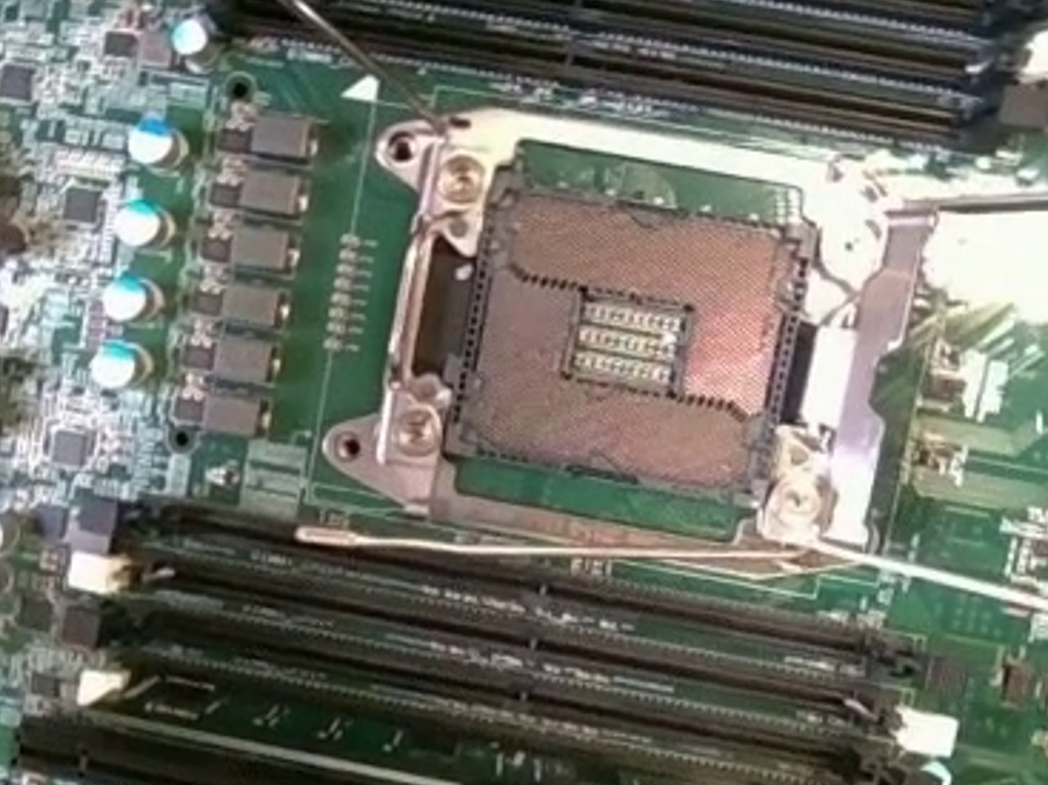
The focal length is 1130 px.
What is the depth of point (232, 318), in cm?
20.7
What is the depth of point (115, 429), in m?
0.22
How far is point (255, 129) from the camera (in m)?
0.20
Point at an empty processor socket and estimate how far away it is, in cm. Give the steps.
Position in the image: (618, 343)
Edge pixels: (470, 311), (785, 367)
Size in pixels = √((785 - 470)² + (367 - 311)²) = 320 px
Real size ≈ 5.8 cm
Depth = focal length × real size / size in pixels = 1130 × 5.8 / 320 = 20.5 cm
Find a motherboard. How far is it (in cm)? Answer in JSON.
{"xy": [232, 258], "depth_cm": 20.6}
